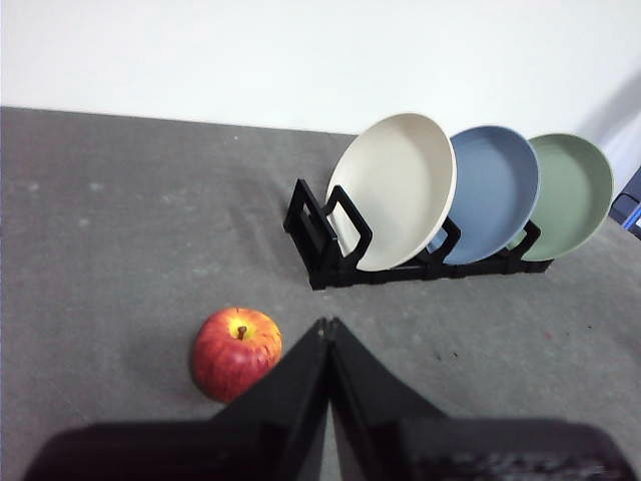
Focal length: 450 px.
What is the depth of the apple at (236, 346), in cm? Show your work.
True span ≈ 7.6 cm
Edges: (199, 384), (267, 316)
Apparent span = √((267 − 199)² + (384 − 316)²) = 96 px
Depth = focal length × true span / apparent span = 450 × 7.6 / 96 = 35.6 cm
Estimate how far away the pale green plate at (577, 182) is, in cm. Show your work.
True span ≈ 17.8 cm
Edges: (566, 253), (573, 136)
Apparent span = √((573 − 566)² + (253 − 136)²) = 117 px
Depth = focal length × true span / apparent span = 450 × 17.8 / 117 = 68.5 cm
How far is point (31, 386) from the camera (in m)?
0.351
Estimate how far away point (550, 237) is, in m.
0.666
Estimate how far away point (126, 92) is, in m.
0.685
